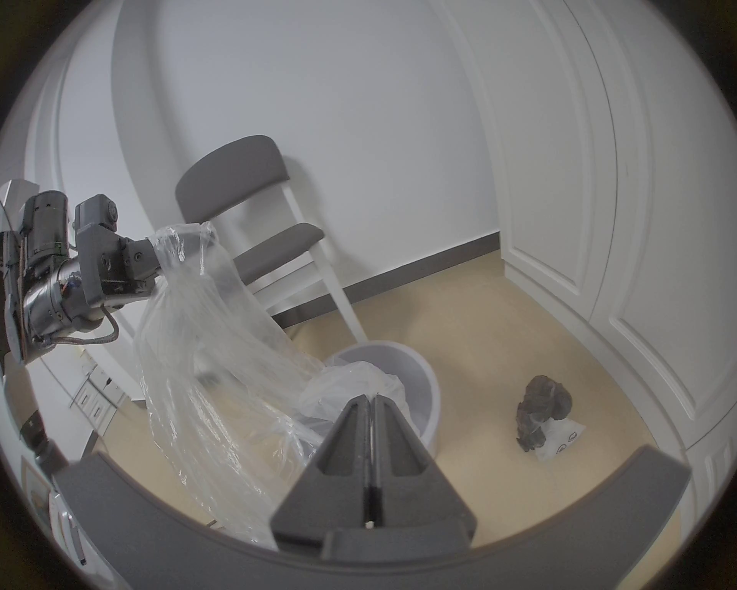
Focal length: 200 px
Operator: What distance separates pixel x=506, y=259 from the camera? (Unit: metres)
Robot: Approx. 0.626 m.
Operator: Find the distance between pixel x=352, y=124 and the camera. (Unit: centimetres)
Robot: Approx. 56.9 cm.
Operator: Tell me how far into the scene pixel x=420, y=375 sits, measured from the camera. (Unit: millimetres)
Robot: Approx. 286 mm.
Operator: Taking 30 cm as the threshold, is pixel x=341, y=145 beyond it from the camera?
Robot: Yep.
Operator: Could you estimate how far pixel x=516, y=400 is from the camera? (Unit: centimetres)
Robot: Approx. 35.6 cm.
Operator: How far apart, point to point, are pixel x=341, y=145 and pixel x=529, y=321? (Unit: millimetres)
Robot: Approx. 859 mm.
